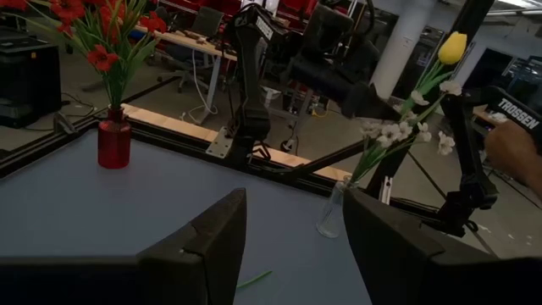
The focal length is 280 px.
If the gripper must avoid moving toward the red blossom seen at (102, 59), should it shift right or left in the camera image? Right.
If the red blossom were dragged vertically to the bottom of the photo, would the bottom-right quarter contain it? No.
